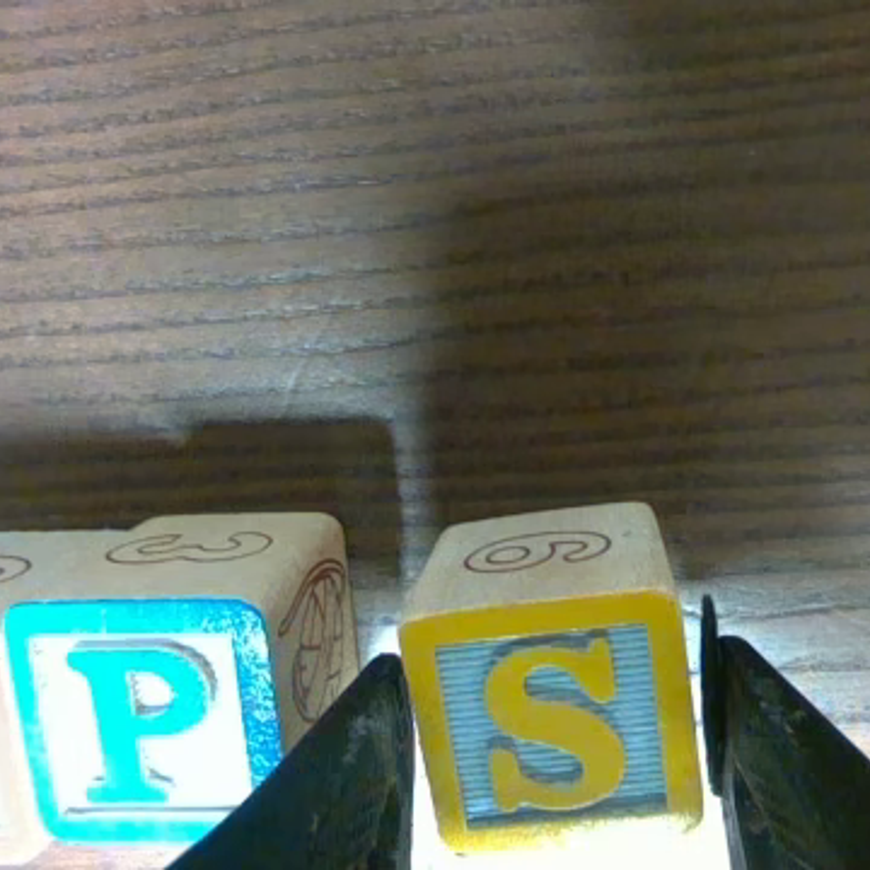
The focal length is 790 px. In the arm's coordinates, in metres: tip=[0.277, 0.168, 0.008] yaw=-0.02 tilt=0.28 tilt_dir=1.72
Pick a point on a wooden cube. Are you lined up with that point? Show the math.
Wooden cube: at (542, 636)
Where the gripper would land: (541, 719)
Error right in the image ≈ 0.001 m
Error up in the image ≈ 0.015 m
Image right, in the arm's axes = (cos(yaw), sin(yaw)) = (cos(-0.02), sin(-0.02)) = (1.000, -0.020)
Image up, in the arm's axes = (-sin(yaw), cos(yaw)) = (0.020, 1.000)
Move = error right * image right + error up * image up = 0.001 * (1.000, -0.020) + 0.015 * (0.020, 1.000) = (0.001, 0.015) m
New position = tip + move = (0.277, 0.168) + (0.001, 0.015) = (0.278, 0.183) m
Distance to move = sqrt(0.001^2 + 0.015^2) = 0.015 m
Lined up (within 0.02 m)? 0.015 < 0.02, so yes
